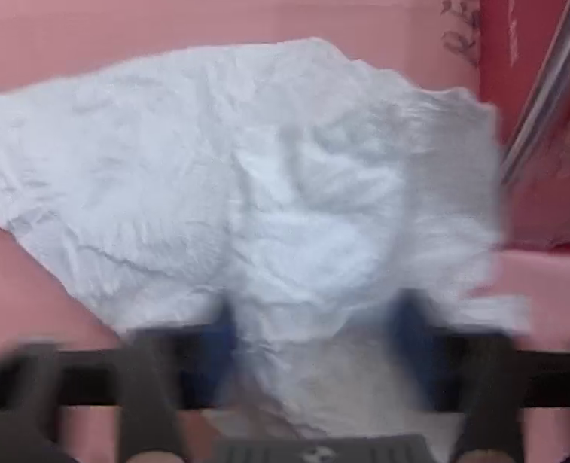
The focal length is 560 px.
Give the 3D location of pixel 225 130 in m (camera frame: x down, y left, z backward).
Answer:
(-0.030, 0.018, -0.165)

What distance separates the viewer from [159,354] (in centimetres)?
9.1

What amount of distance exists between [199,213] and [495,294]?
0.308 feet

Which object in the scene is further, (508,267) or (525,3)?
(508,267)

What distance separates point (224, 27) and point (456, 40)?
3.64 inches

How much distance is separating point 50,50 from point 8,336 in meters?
0.124

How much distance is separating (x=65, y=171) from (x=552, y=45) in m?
0.147

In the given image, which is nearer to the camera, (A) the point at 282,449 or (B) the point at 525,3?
(A) the point at 282,449

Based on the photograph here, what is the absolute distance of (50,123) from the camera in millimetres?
181

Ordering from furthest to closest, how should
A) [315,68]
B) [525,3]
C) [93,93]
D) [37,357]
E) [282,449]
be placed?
[93,93]
[315,68]
[525,3]
[37,357]
[282,449]

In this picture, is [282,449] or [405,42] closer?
[282,449]

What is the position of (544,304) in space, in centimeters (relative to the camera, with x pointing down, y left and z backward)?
(2.5, -8.2, -16.6)

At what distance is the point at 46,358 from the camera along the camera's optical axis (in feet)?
0.284

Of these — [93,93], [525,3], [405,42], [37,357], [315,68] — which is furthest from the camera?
[405,42]

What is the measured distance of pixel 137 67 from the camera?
184 millimetres

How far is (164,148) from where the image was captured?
6.76 inches

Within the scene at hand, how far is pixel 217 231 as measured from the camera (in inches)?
6.26

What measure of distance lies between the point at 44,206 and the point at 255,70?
80 mm

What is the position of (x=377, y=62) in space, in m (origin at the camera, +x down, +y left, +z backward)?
(-0.063, -0.034, -0.202)

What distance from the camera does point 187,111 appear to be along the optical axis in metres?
0.172

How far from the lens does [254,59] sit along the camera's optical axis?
0.173 metres

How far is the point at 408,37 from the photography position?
20.4cm

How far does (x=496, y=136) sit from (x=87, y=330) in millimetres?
136
